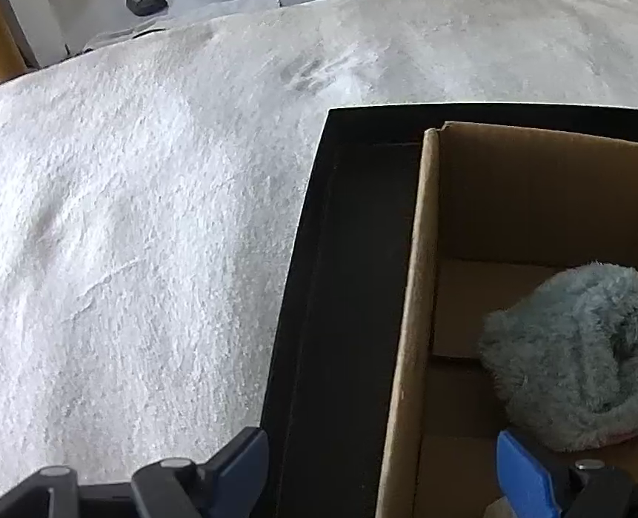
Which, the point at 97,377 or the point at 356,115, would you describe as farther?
the point at 356,115

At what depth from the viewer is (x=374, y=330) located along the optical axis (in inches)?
11.14

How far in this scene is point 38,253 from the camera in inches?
15.30

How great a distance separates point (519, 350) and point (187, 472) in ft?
0.474

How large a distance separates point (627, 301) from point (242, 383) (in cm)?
18.7

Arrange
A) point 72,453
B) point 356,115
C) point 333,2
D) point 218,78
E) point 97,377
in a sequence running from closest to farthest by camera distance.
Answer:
1. point 72,453
2. point 97,377
3. point 356,115
4. point 218,78
5. point 333,2

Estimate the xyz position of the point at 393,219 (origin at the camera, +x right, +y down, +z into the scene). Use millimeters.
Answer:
(45, -24, 329)

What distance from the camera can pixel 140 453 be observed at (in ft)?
0.871

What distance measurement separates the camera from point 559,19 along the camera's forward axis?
0.485 metres

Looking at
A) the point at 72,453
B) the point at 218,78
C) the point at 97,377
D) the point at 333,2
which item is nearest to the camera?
the point at 72,453

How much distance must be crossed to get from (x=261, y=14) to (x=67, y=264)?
355 mm

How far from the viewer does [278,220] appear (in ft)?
1.161

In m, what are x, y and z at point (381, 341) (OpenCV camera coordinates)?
(0.032, 0.042, 0.278)

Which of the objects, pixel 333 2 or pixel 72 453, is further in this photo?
pixel 333 2

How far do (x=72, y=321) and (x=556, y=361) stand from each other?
28.9 centimetres

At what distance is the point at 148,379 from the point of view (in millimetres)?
293

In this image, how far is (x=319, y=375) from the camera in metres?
0.271

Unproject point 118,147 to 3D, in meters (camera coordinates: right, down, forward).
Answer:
(-0.177, -0.099, 0.458)

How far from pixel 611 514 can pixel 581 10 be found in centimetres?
56.7

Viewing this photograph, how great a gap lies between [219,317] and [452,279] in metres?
0.130

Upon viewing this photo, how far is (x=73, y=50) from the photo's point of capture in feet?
5.388

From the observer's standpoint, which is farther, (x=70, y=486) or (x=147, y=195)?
(x=147, y=195)

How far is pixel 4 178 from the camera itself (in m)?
0.470
